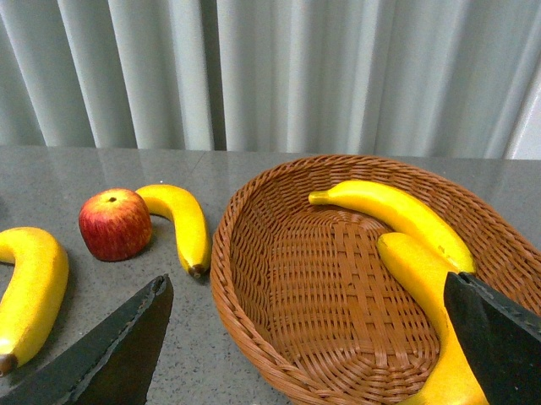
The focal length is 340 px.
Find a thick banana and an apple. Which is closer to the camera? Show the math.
Thick banana: at (390, 204), depth ≈ 36.6 cm
Apple: at (115, 225), depth ≈ 32.9 cm
Compare the depths: 32.9 < 36.6
Closer to the camera: apple
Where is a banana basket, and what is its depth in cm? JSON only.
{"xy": [310, 304], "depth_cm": 28.4}
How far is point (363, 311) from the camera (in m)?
0.278
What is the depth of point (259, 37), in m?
0.571
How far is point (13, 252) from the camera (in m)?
0.308
